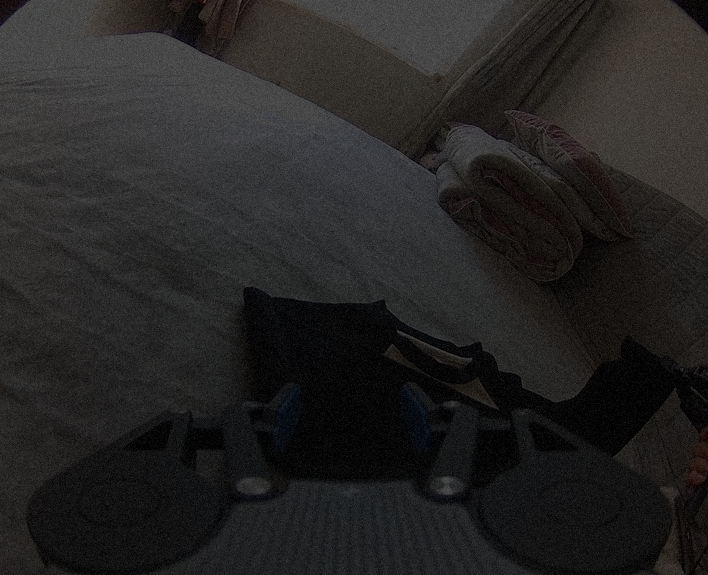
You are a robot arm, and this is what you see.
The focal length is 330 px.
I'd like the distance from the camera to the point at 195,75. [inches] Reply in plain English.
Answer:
Maybe 27.0 in.
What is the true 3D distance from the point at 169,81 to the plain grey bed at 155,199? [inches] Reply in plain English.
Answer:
Looks like 22.7 in.
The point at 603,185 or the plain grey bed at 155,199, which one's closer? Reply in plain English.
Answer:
The plain grey bed at 155,199, it seems.
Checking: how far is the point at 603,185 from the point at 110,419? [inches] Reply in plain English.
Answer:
About 47.2 in.
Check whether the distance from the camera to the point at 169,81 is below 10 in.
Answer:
no
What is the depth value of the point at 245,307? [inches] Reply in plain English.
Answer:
9.6 in, roughly.
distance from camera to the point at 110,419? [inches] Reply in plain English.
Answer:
5.5 in, roughly.
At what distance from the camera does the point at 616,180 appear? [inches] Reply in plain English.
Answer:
The point at 616,180 sits about 38.4 in away.
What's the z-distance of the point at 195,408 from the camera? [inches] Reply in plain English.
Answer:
I'd estimate 7.0 in.
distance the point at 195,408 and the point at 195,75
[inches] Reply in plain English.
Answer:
Roughly 37.5 in.
